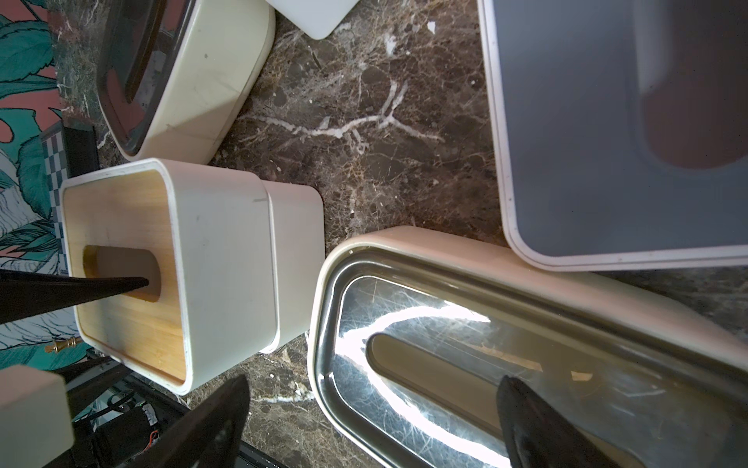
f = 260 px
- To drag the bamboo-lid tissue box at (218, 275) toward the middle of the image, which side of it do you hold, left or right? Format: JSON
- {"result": "right"}
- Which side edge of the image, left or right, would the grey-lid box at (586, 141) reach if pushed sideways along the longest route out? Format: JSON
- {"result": "left"}
